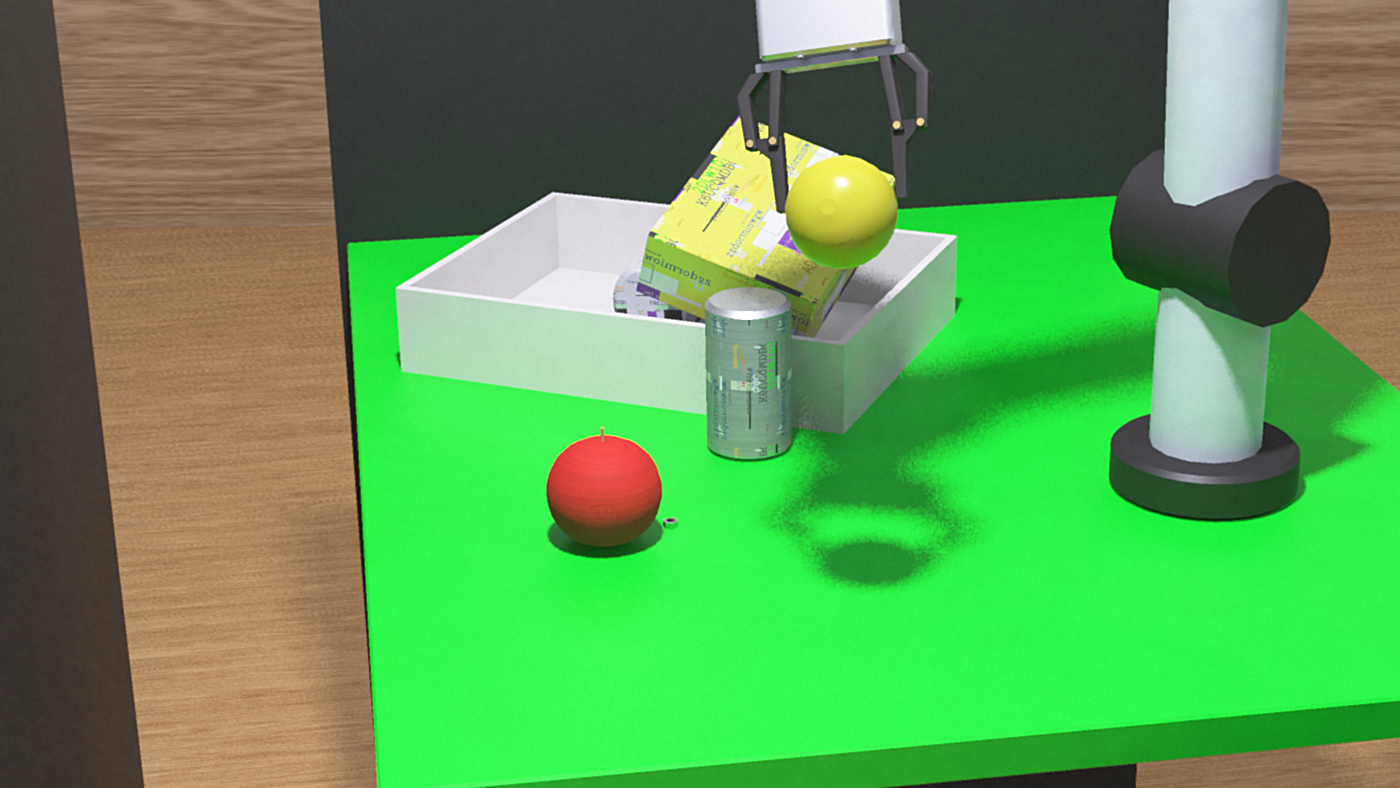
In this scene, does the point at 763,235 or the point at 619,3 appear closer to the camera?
the point at 763,235

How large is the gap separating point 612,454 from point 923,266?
47.4 cm

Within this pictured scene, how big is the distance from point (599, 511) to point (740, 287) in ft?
1.020

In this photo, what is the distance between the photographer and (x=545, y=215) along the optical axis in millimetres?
2208

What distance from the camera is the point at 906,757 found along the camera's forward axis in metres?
1.407

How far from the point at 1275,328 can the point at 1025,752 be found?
772 millimetres

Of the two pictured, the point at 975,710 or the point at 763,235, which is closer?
the point at 975,710

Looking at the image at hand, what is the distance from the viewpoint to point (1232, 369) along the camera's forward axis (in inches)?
66.07

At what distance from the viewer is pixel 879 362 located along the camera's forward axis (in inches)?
75.65

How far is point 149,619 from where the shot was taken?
3.555m

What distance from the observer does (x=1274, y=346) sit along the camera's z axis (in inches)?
79.81

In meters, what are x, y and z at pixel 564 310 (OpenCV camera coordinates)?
(-0.111, -0.068, 1.919)

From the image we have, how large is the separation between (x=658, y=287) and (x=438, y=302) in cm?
19.6

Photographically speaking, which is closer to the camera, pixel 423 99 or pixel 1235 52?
pixel 1235 52

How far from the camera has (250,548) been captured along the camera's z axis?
3786 mm

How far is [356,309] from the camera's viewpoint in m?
2.155

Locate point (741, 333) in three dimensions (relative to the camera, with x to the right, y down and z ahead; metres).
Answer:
(0.031, -0.046, 1.767)
